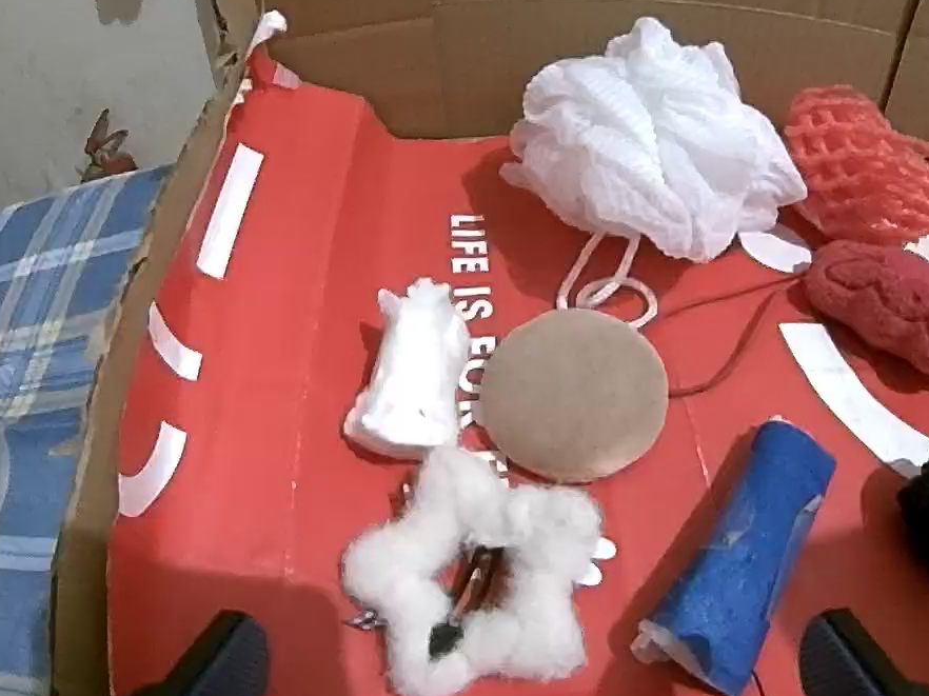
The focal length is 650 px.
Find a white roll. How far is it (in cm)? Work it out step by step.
Position in the image: (411, 375)
Edge pixels: (393, 457), (441, 284)
Span in the image = sqrt((441 - 393)^2 + (457 - 284)^2) = 180 px
Actual span: about 5.0 cm
Depth = focal length * actual span / span in the image = 650 * 5.0 / 180 = 18.1 cm
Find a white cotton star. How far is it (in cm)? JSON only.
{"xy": [479, 596], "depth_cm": 15.2}
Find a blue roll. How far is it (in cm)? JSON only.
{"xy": [743, 554], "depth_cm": 14.7}
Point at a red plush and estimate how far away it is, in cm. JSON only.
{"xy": [901, 306], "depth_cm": 18.5}
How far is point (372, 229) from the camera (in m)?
0.222
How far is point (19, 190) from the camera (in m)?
1.021
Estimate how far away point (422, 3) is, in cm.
20.7
